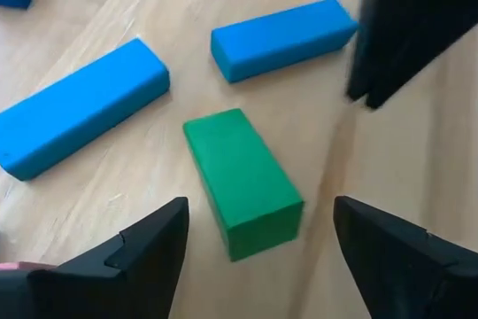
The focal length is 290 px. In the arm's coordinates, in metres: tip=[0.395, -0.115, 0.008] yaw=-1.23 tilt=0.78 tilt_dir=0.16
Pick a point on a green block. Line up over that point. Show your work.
Green block: at (256, 199)
Spot straight below the gripper: (257, 212)
Offset right in the image: about -0.002 m
Offset up in the image: about 0.002 m
Image right, in the arm's axes = (cos(yaw), sin(yaw)) = (cos(-1.23), sin(-1.23)) = (0.334, -0.942)
Image up, in the arm's axes = (-sin(yaw), cos(yaw)) = (0.942, 0.334)
Move = offset right * image right + offset up * image up = -0.002 * (0.334, -0.942) + 0.002 * (0.942, 0.334) = (0.001, 0.003) m
Goal = tip + move = (0.395, -0.115) + (0.001, 0.003) = (0.396, -0.112) m
Distance to move = sqrt(0.001^2 + 0.003^2) = 0.003 m
Lined up to begin with (within 0.02 m)? 0.003 < 0.02, so yes
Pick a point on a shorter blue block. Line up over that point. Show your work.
Shorter blue block: at (267, 42)
Spot straight below the gripper: (257, 212)
Offset right in the image: about 0.008 m
Offset up in the image: about 0.084 m
Image right, in the arm's axes = (cos(yaw), sin(yaw)) = (cos(-1.23), sin(-1.23)) = (0.334, -0.942)
Image up, in the arm's axes = (-sin(yaw), cos(yaw)) = (0.942, 0.334)
Move = offset right * image right + offset up * image up = 0.008 * (0.334, -0.942) + 0.084 * (0.942, 0.334) = (0.082, 0.021) m
Goal = tip + move = (0.395, -0.115) + (0.082, 0.021) = (0.477, -0.094) m
Distance to move = sqrt(0.082^2 + 0.021^2) = 0.085 m
Lined up to begin with (within 0.02 m)? 0.085 >= 0.02, so no
